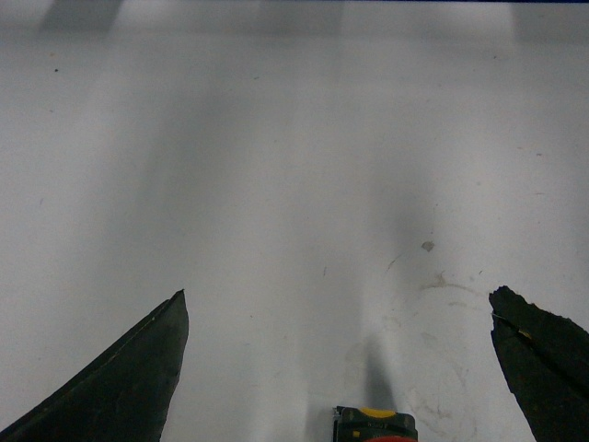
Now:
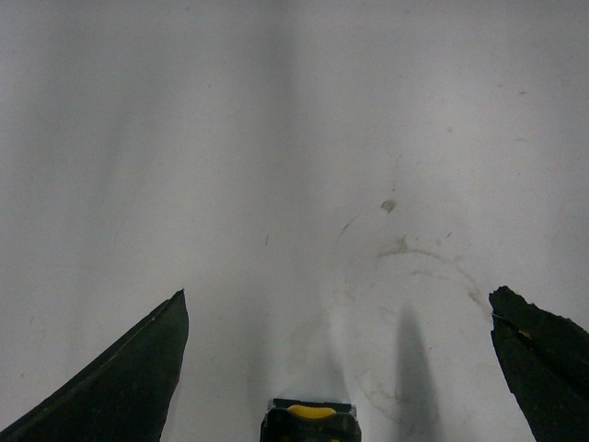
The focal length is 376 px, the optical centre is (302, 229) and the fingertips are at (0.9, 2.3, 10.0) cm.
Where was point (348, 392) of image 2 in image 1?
[397, 406]
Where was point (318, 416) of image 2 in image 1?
[383, 416]
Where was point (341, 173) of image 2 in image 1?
[386, 218]
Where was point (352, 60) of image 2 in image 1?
[394, 124]
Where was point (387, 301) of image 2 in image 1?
[429, 327]
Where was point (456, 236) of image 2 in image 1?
[487, 273]
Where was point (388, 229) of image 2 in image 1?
[428, 266]
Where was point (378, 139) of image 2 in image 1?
[417, 190]
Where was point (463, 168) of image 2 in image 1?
[491, 216]
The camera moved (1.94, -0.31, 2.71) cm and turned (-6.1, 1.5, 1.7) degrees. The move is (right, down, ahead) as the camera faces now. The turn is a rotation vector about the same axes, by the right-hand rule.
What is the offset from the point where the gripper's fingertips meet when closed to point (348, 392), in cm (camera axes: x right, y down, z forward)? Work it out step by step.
In image 1: (397, 406)
Lens distortion: small
Corrected for the turn = (397, 406) rotated by (6.1, -1.5, -1.7) degrees = (387, 356)
Disparity in x = 387 - 348 = 39 px
Pixels from centre = 387 - 302 = 85 px
Depth = (focal length · move right - pixels from centre · move ahead) / disparity = (376 · 1.94 - 85 · 2.71) / 39 = (729.44 - 230.35) / 39 = 499.09 / 39 = 12.8 cm
Right of the camera = (x - centre x) · depth / focal length = (348 - 302) · 12.8 / 376 = 1.6 cm
Down from the camera = (y - centre y) · depth / focal length = (392 - 229) · 12.8 / 376 = 5.5 cm
Offset = (right, down, depth) - fingertips = (1.6, 5.5, 12.8) - (0.9, 2.3, 10.0) = (0.7, 3.2, 2.8) cm
Between the fingers? no
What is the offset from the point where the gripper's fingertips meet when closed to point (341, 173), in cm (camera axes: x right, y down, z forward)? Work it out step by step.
In image 1: (386, 218)
Lens distortion: small
Corrected for the turn = (386, 218) rotated by (6.1, -1.5, -1.7) degrees = (375, 175)
Disparity in x = 375 - 341 = 34 px
Pixels from centre = 375 - 302 = 73 px
Depth = (focal length · move right - pixels from centre · move ahead) / disparity = (376 · 1.94 - 73 · 2.71) / 34 = (729.44 - 197.83) / 34 = 531.61 / 34 = 15.6 cm
Right of the camera = (x - centre x) · depth / focal length = (341 - 302) · 15.6 / 376 = 1.6 cm
Down from the camera = (y - centre y) · depth / focal length = (173 - 229) · 15.6 / 376 = -2.3 cm
Offset = (right, down, depth) - fingertips = (1.6, -2.3, 15.6) - (0.9, 2.3, 10.0) = (0.7, -4.6, 5.6) cm
Between the fingers? no
